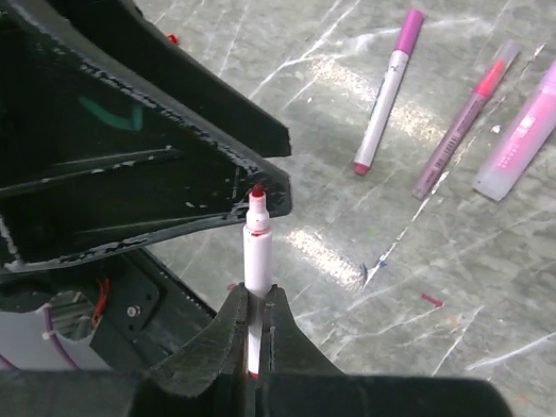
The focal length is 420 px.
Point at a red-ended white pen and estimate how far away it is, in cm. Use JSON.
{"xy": [257, 234], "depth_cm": 12.7}
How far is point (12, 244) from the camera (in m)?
0.11
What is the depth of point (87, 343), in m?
0.46
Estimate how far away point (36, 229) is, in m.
0.12
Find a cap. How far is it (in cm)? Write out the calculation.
Position in the image: (507, 51)
Opposite edges: (481, 93), (514, 41)
Span in the image = sqrt((514 - 481)^2 + (93 - 41)^2) = 62 px
True span ≈ 3.9 cm
Distance from the camera = focal length * true span / span in the image = 420 * 3.9 / 62 = 26.4 cm
